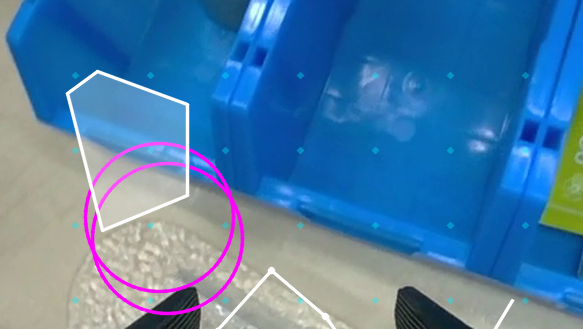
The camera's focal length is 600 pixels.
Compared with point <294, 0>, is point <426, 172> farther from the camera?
yes
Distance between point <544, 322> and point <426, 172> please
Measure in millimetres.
about 115 millimetres
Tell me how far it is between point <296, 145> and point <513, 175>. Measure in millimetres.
about 165 millimetres
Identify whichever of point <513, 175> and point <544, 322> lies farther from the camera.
point <544, 322>
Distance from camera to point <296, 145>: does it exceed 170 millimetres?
yes
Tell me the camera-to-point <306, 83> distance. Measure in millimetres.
about 383 millimetres
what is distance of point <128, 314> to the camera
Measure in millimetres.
about 415 millimetres
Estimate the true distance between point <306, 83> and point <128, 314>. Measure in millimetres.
about 200 millimetres
